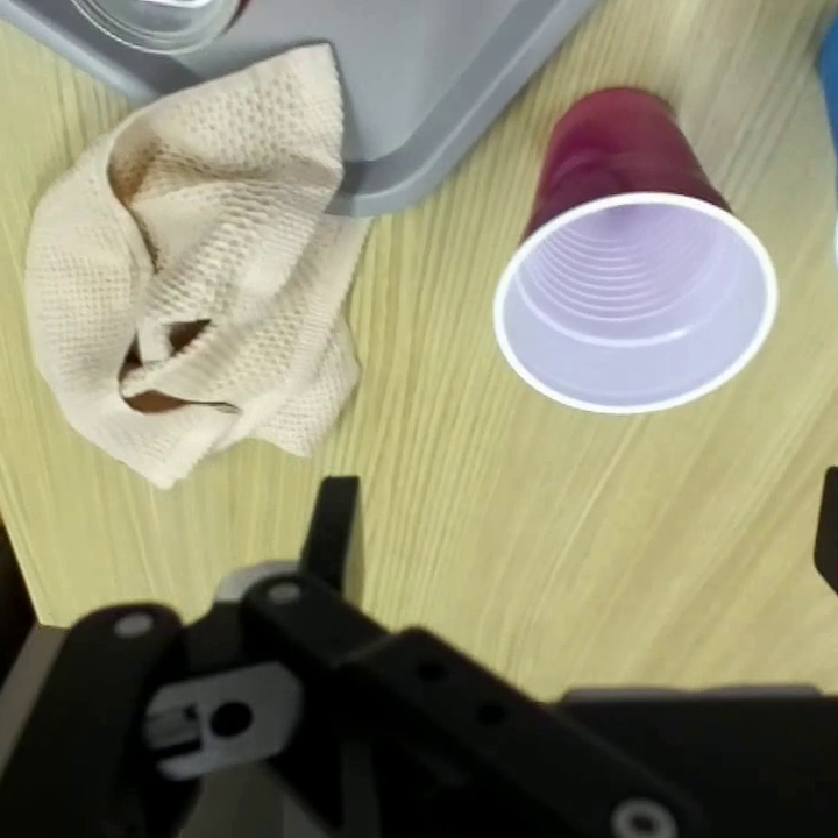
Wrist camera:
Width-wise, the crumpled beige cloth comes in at 19 cm.
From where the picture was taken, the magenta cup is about 35 cm away.
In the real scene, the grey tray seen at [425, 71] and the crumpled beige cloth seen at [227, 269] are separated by 12 cm, point to point.
